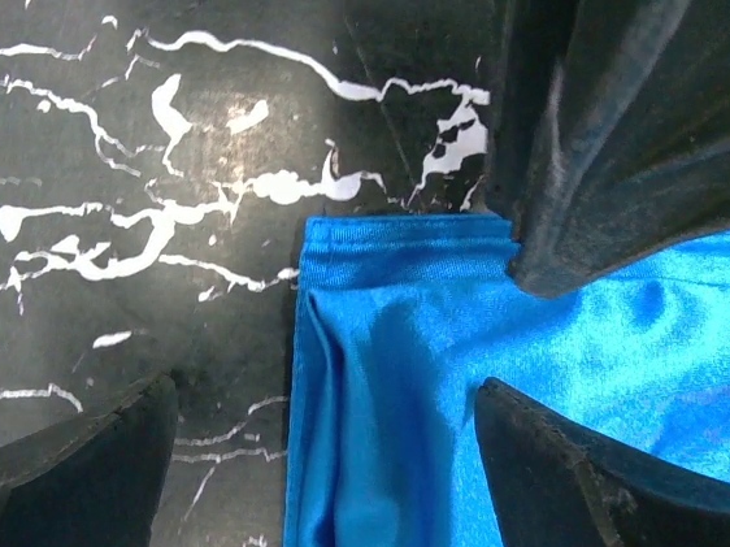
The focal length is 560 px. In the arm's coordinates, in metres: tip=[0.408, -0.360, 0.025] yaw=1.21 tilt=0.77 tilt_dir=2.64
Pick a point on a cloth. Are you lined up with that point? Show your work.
Cloth: at (716, 356)
Going straight down, the gripper lands at: (321, 380)
Gap right in the image: about 0.112 m
Gap up in the image: about 0.006 m
Image right, in the arm's axes = (cos(yaw), sin(yaw)) = (cos(1.21), sin(1.21)) = (0.353, 0.936)
Image up, in the arm's axes = (-sin(yaw), cos(yaw)) = (-0.936, 0.353)
Move = gap right * image right + gap up * image up = 0.112 * (0.353, 0.936) + 0.006 * (-0.936, 0.353) = (0.034, 0.107) m
New position = tip + move = (0.408, -0.360) + (0.034, 0.107) = (0.442, -0.253) m
Length of the move = sqrt(0.034^2 + 0.107^2) = 0.112 m
Lined up (within 0.02 m)? 0.112 >= 0.02, so no
